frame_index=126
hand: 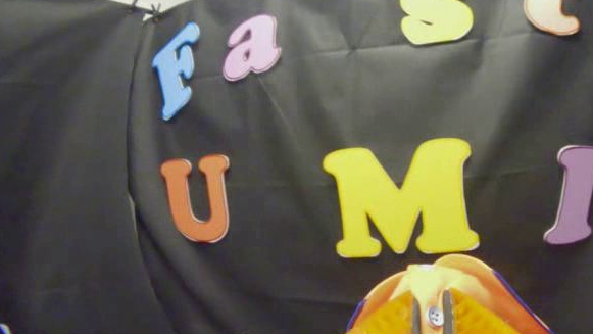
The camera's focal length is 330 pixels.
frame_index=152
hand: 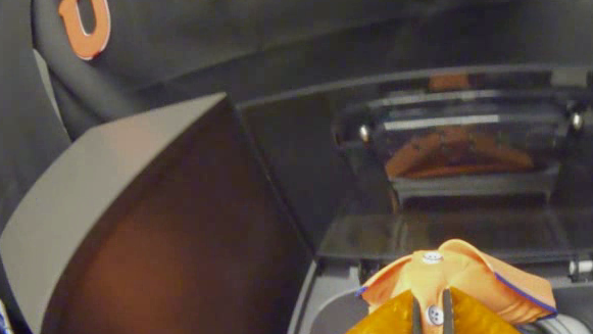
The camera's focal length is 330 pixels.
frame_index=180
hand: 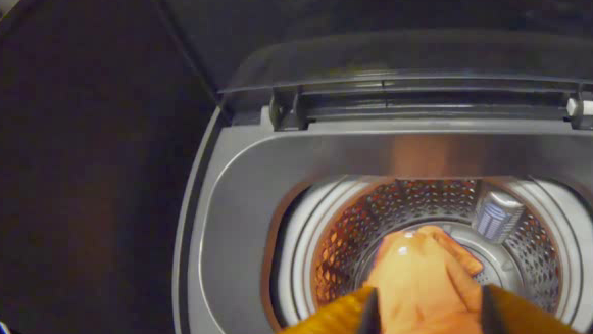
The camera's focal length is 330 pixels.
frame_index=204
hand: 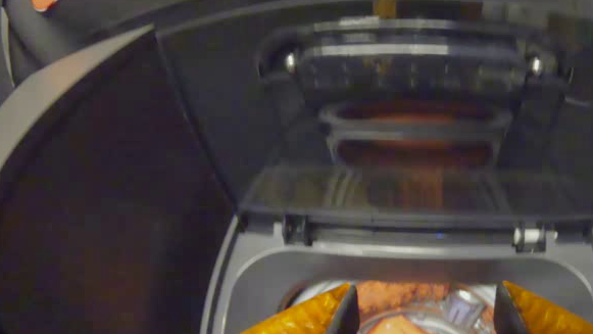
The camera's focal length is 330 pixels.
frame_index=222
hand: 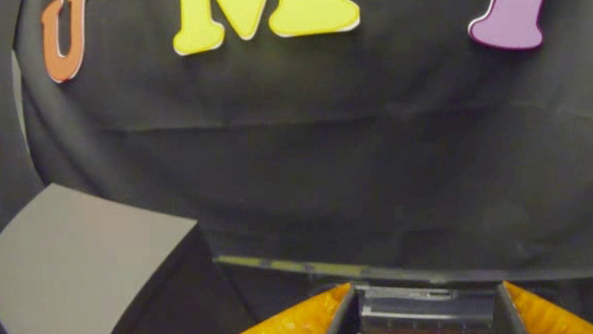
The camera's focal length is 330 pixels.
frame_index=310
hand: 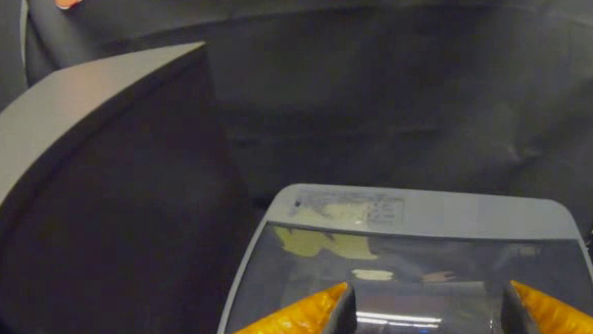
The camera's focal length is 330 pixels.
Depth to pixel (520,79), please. Close to 13.0 in.
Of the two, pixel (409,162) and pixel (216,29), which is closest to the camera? It looks like pixel (216,29) is nearer.
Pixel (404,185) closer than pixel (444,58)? no
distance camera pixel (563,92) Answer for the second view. 6.5 in from the camera.
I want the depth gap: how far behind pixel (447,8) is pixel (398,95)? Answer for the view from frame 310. It's 3.5 in farther away.
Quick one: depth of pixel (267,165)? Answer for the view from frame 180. The depth is 11.7 in.
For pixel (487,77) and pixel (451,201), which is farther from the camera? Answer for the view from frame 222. My answer is pixel (451,201).
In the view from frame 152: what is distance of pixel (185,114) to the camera Approximately 13.1 in.
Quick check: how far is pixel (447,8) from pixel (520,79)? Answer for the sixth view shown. 5.7 in
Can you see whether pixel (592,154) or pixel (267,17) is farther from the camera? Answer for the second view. The farther one is pixel (267,17).
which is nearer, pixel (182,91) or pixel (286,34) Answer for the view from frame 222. That would be pixel (286,34).
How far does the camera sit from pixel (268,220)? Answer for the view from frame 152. That's 14.8 in.
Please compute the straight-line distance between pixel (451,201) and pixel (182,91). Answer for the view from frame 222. Estimated: 23.8 in.
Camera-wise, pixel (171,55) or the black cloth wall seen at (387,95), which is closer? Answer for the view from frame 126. Closer: the black cloth wall seen at (387,95)
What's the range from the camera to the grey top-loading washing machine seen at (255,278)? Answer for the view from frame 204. Its depth is about 12.9 in.
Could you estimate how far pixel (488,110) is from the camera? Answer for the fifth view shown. Maybe 19.1 in.
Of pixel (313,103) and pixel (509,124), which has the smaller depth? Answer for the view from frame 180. Pixel (509,124) is nearer the lens.
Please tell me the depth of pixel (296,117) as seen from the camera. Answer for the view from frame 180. That's 11.4 in.
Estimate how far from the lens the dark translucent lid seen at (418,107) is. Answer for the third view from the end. Its depth is about 7.9 in.
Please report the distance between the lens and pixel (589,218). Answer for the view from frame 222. Maybe 17.6 in.
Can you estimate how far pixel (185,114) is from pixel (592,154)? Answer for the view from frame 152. approx 15.2 in
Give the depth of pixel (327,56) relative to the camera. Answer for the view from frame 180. Roughly 9.4 in from the viewpoint.
